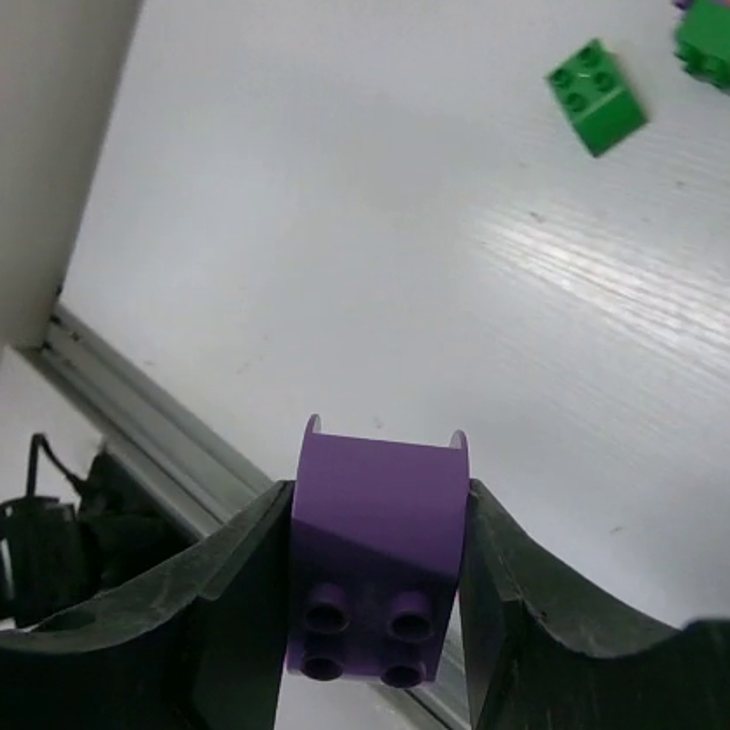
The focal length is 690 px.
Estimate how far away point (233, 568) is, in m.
0.094
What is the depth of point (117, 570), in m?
0.511
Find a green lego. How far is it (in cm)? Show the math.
Position in the image: (594, 96)
Edges: (571, 58), (623, 139)
Size in pixels = sqrt((623 - 571)^2 + (139 - 58)^2) = 96 px
Actual size: about 4.9 cm
Distance from the camera = focal length * actual size / size in pixels = 690 * 4.9 / 96 = 35.2 cm
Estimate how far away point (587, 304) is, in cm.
36.8
